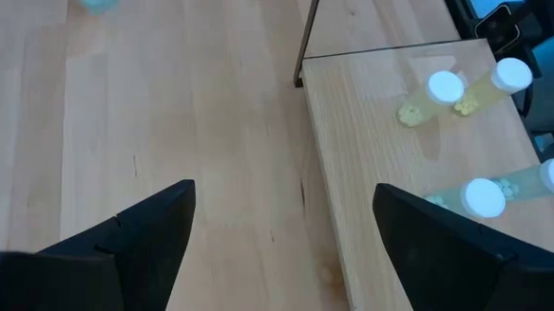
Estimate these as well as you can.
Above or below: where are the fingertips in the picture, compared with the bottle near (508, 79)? Below.
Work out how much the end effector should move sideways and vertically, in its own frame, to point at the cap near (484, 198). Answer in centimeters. Right: 14.2 centimeters, then down: 5.0 centimeters.
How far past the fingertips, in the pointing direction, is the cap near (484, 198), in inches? 3.3 inches.
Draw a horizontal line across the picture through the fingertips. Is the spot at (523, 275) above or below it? Below.
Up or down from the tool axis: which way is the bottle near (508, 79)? Up.
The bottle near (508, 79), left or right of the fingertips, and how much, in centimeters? Right: 18.1 centimeters.
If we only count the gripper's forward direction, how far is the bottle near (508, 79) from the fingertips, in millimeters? 139 millimeters.
